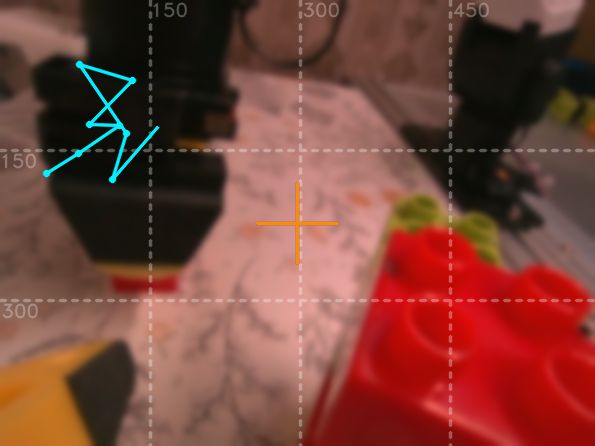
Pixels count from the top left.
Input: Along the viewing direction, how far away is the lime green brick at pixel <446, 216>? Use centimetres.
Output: 11.0 centimeters
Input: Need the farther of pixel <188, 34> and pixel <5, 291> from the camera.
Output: Pixel <5, 291>
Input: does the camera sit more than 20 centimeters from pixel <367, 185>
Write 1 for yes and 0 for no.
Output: 1
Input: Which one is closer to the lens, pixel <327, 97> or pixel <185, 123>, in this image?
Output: Pixel <185, 123>
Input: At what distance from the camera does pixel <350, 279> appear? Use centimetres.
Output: 23.1 centimeters
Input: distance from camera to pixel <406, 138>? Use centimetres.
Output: 44.1 centimeters
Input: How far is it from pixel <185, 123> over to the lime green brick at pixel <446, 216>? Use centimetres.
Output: 9.7 centimeters
